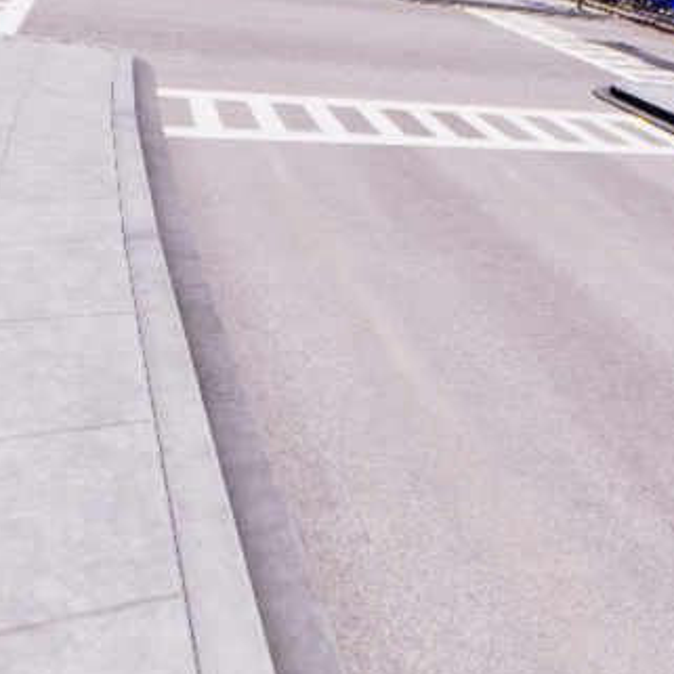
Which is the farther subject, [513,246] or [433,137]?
[433,137]

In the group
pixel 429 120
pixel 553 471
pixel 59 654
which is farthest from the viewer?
pixel 429 120

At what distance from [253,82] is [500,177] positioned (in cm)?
614

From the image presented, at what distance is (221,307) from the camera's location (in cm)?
642

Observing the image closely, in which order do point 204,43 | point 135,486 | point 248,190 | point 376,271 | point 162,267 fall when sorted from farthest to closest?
point 204,43
point 248,190
point 376,271
point 162,267
point 135,486

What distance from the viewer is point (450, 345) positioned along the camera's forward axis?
623 cm

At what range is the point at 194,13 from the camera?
815 inches

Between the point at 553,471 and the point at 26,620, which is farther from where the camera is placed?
the point at 553,471

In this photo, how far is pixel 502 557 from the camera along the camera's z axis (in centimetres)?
411

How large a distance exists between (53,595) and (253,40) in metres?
17.2

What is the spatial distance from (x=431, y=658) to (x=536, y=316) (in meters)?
4.22

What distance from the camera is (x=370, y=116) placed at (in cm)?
1297

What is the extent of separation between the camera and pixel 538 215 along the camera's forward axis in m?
9.40

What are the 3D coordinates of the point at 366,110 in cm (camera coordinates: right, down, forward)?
(61, -434, 1334)

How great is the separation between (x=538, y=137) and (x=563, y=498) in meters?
10.0

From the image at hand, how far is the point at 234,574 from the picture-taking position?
3.50 meters

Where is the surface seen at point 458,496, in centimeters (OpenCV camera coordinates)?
(85, 111, 454)

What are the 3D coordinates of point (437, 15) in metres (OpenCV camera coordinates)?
(4.03, -12.45, 27.08)

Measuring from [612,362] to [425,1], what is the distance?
92.8ft

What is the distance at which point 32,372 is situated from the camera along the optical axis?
16.0 feet

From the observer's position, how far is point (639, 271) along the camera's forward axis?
8.10m

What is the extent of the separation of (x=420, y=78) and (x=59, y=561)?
1528 cm

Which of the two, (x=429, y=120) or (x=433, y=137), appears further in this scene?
(x=429, y=120)
